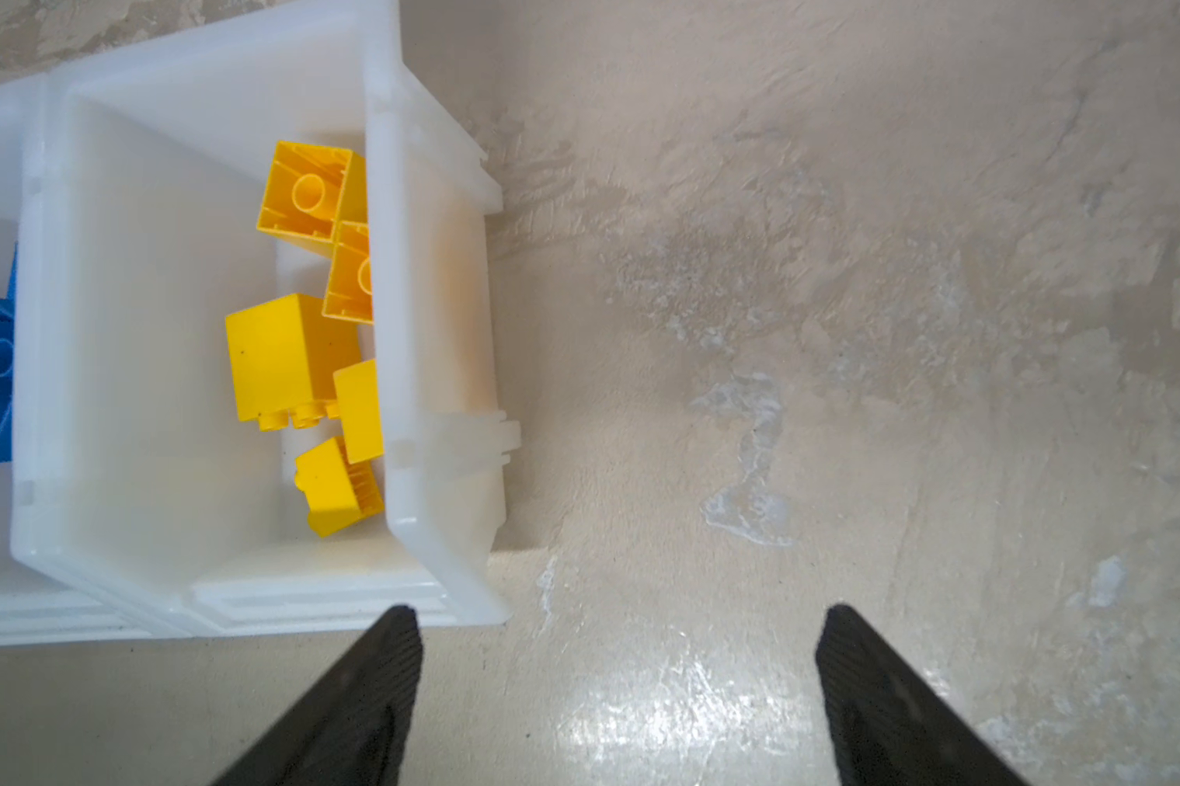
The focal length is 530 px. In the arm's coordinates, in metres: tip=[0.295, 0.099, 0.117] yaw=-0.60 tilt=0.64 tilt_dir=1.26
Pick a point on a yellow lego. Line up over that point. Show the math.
Yellow lego: pixel (289, 346)
Going straight down, the gripper lands at: (674, 530)
Offset right in the image ≈ -0.135 m
Offset up in the image ≈ 0.064 m
Image right, in the arm's axes = (cos(yaw), sin(yaw)) = (cos(-0.60), sin(-0.60)) = (0.825, -0.565)
Image up, in the arm's axes = (-sin(yaw), cos(yaw)) = (0.565, 0.825)
Move = offset right · image right + offset up · image up = -0.135 · (0.825, -0.565) + 0.064 · (0.565, 0.825) = (-0.075, 0.129) m
Goal = tip + move = (0.295, 0.099) + (-0.075, 0.129) = (0.220, 0.228) m
Distance to move = √((-0.075)² + 0.129²) = 0.149 m
Lined up already (within 0.02 m)? 0.149 ≥ 0.02, so no
